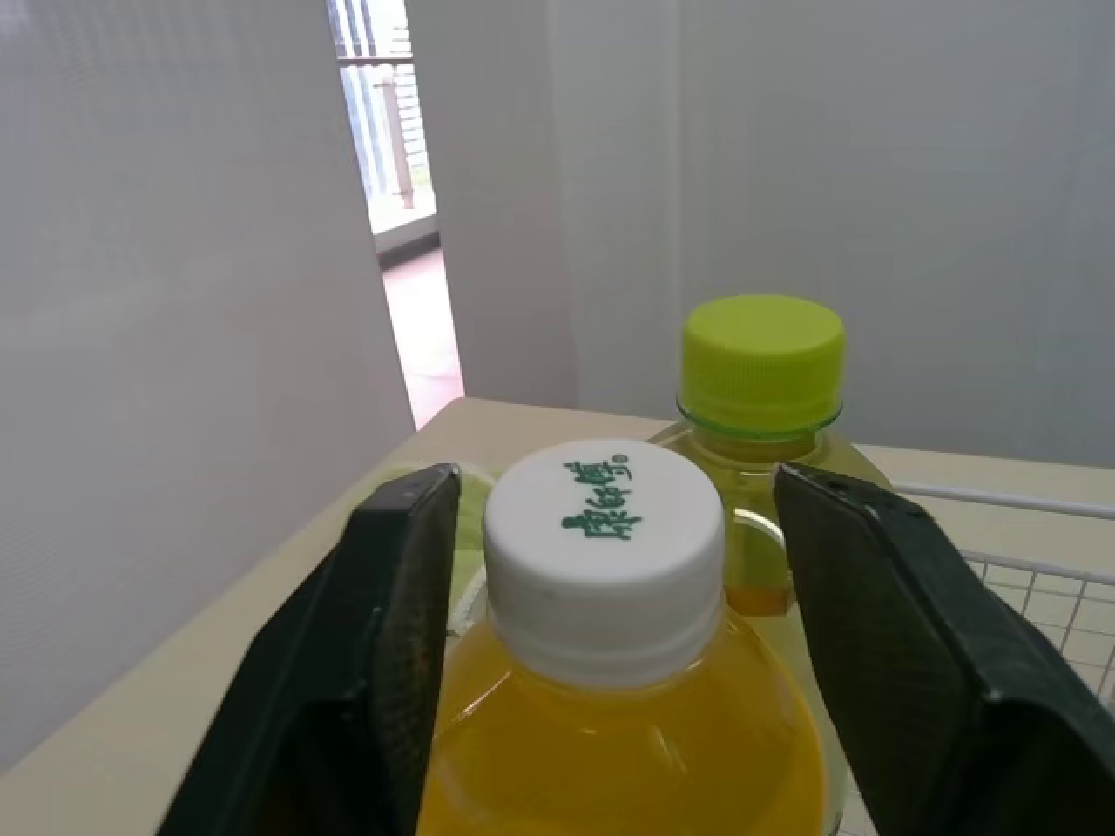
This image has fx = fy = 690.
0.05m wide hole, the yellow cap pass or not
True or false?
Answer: True.
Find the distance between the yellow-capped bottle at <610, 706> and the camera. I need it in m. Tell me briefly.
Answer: 0.086m or so.
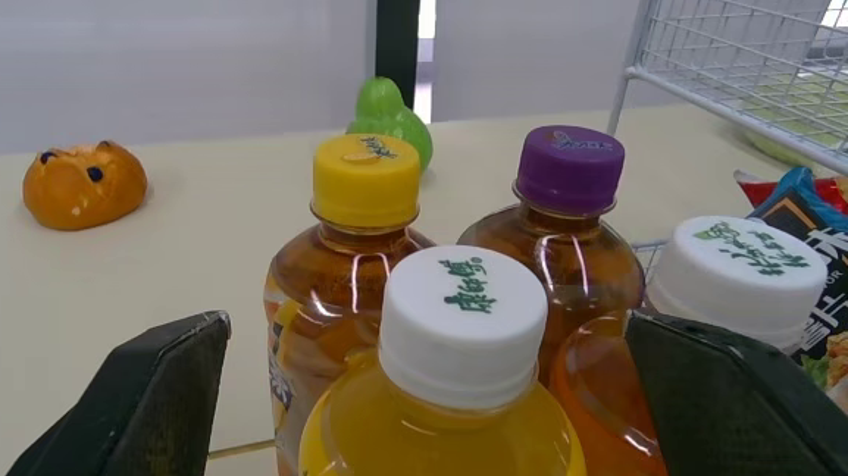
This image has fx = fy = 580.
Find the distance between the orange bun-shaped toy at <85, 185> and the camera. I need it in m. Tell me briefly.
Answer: 0.405m or so.
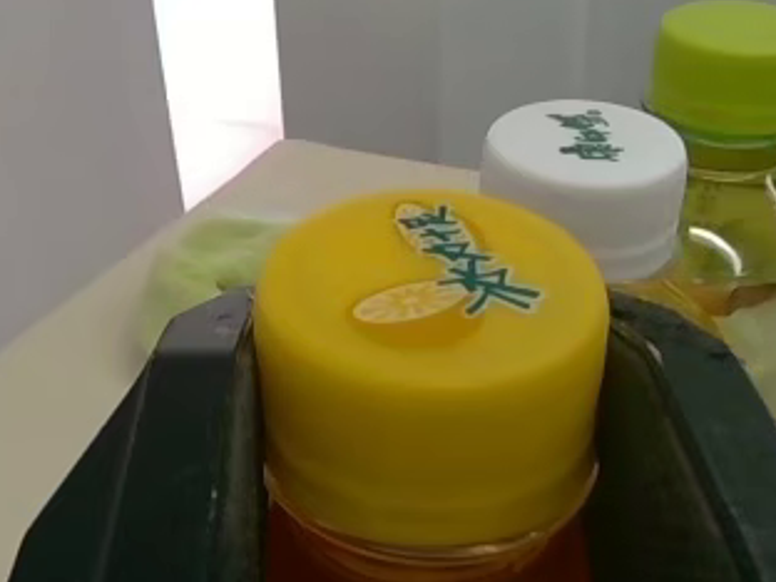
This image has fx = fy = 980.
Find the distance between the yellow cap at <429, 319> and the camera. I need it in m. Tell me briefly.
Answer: 0.079m or so.
